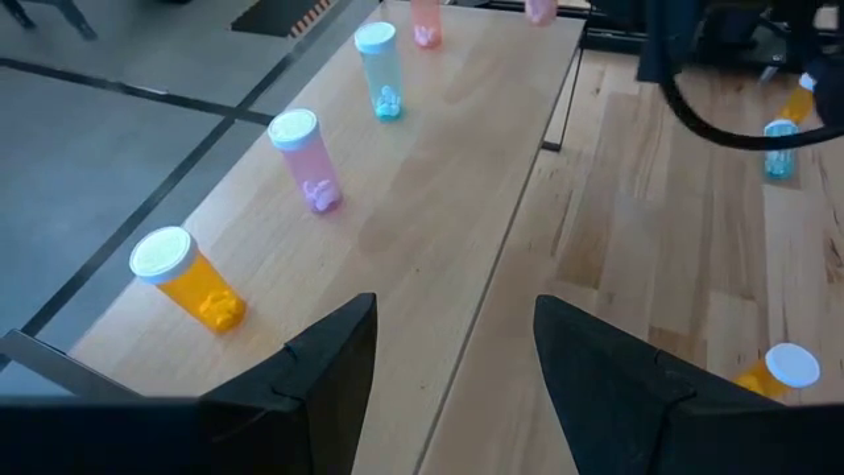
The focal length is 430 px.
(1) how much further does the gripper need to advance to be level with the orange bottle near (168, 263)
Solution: 2.7 in.
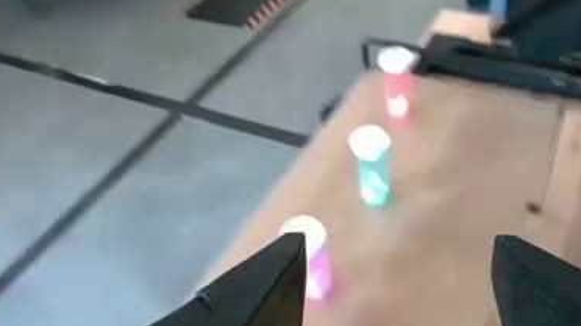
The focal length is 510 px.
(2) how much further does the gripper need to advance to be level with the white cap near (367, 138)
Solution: 10.2 in.
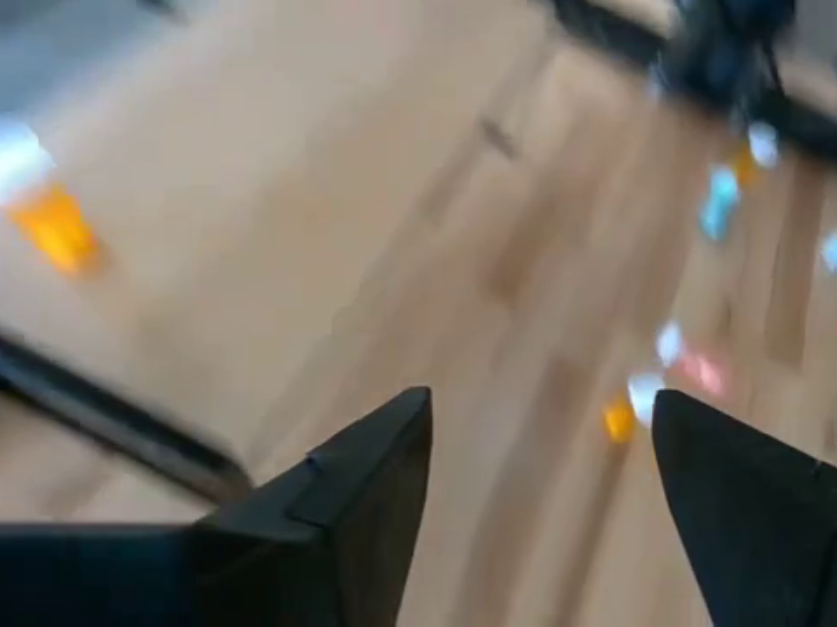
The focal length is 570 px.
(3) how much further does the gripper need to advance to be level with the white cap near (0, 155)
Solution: 4.8 in.
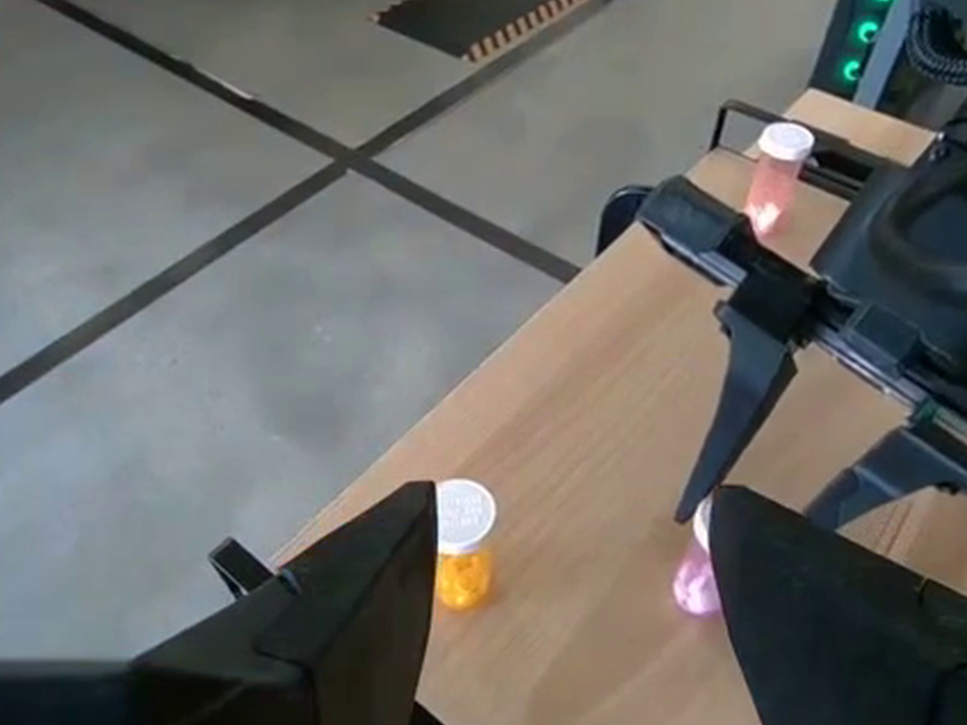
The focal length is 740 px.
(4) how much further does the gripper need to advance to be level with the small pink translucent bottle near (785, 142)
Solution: 13.0 in.
